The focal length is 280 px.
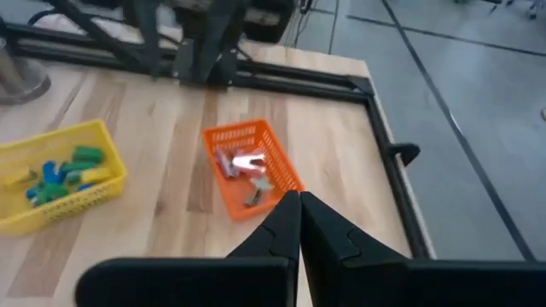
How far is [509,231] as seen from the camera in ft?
5.31

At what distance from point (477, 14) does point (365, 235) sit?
4.94 m

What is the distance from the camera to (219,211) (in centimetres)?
41.9

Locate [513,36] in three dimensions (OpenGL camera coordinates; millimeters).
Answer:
(3037, 1497, -3482)

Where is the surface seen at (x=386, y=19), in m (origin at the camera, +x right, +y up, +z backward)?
(1.245, 1.494, -3.038)

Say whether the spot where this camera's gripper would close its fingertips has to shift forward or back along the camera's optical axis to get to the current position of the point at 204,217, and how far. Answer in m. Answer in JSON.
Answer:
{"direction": "forward", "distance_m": 0.300}

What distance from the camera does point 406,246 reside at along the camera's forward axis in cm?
44.9

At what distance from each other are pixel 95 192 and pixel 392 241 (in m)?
0.44

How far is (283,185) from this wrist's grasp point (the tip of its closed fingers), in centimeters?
33.6

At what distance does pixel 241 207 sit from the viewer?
0.43 m

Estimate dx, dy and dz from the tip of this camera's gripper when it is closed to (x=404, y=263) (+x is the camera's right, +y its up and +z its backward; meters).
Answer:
(0.007, 0.004, 0.073)

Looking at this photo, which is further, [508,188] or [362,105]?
[508,188]

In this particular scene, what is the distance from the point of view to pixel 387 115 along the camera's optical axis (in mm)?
2020

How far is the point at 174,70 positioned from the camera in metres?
0.55

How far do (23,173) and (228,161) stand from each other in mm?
276

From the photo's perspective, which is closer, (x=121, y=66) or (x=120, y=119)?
(x=120, y=119)

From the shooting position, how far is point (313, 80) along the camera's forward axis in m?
0.65

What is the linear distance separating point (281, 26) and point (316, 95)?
369 millimetres

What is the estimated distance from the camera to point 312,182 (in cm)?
48.8

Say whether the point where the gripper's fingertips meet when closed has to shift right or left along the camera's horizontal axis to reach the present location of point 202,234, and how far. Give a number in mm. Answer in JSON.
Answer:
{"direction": "left", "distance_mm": 111}

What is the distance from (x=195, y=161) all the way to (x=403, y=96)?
2160 mm

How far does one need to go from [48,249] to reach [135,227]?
100mm

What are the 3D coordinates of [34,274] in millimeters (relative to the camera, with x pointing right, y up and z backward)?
(-282, -142, -326)

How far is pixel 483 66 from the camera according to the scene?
9.341 feet

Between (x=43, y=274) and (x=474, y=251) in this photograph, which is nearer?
(x=43, y=274)

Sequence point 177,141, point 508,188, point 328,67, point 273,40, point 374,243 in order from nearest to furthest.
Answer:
1. point 374,243
2. point 273,40
3. point 177,141
4. point 328,67
5. point 508,188

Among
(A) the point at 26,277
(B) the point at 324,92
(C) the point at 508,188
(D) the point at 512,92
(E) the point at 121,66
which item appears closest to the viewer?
(A) the point at 26,277
